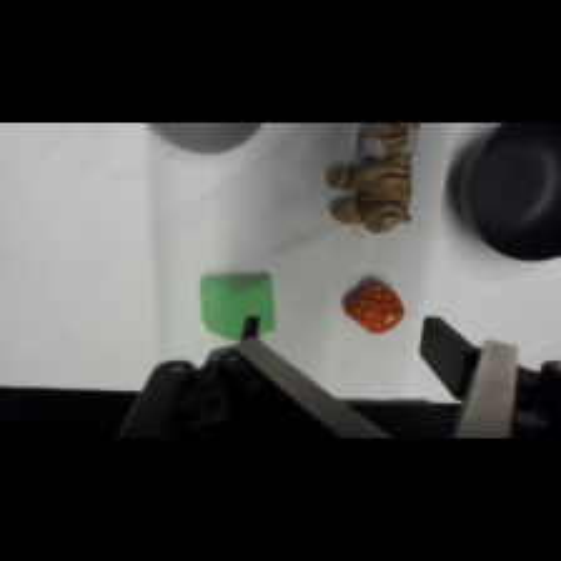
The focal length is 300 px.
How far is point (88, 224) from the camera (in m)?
0.399
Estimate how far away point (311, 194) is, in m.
0.394
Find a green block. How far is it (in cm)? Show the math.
Position in the image: (226, 301)
Opposite edges: (204, 308), (274, 308)
Span in the image = 274 - 204 = 70 px
True span ≈ 9.6 cm
Distance from the camera = focal length × true span / span in the image = 300 × 9.6 / 70 = 41.1 cm
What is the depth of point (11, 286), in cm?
42.1
